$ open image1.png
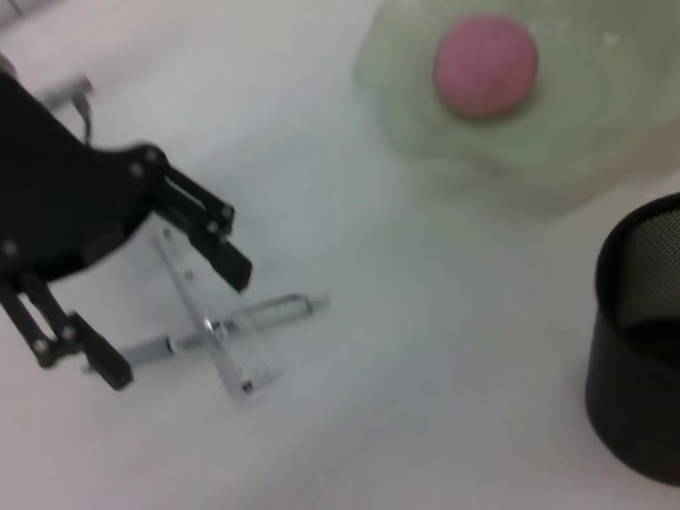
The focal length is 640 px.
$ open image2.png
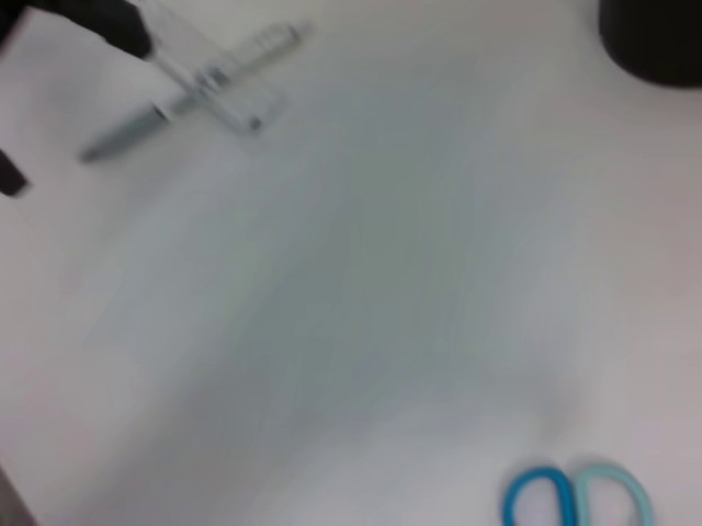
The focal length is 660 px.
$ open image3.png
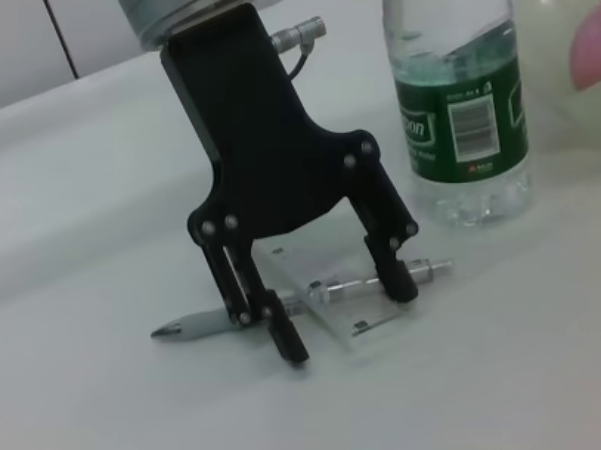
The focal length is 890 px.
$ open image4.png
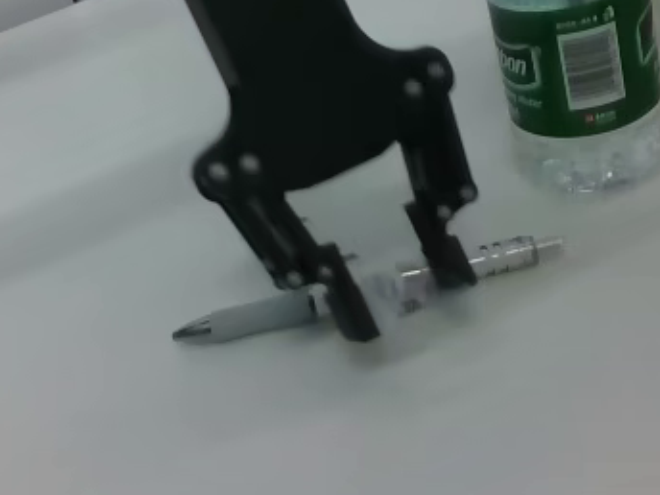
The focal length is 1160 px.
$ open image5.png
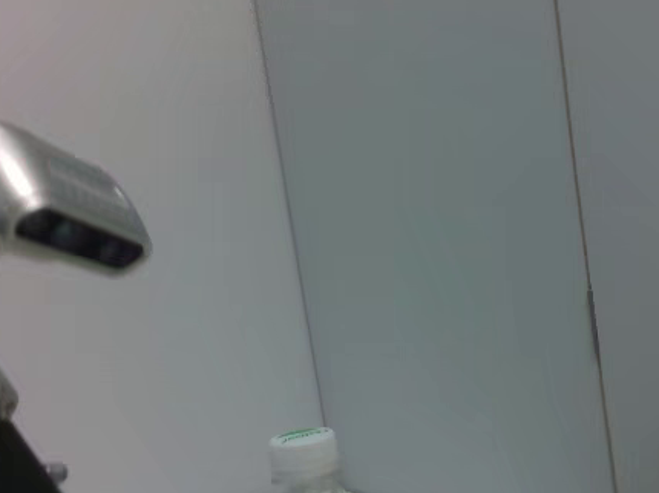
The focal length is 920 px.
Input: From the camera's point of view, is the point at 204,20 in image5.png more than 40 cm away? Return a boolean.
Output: True
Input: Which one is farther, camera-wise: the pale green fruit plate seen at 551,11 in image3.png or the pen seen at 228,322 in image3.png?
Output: pale green fruit plate
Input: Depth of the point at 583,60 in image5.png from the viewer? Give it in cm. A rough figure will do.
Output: 60
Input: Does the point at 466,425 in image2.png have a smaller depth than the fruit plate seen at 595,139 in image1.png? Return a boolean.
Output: True
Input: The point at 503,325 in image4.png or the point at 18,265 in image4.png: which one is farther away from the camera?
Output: point at 18,265 in image4.png
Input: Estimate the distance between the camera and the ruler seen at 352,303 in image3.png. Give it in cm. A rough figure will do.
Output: 42
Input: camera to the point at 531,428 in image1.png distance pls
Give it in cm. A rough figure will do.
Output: 30
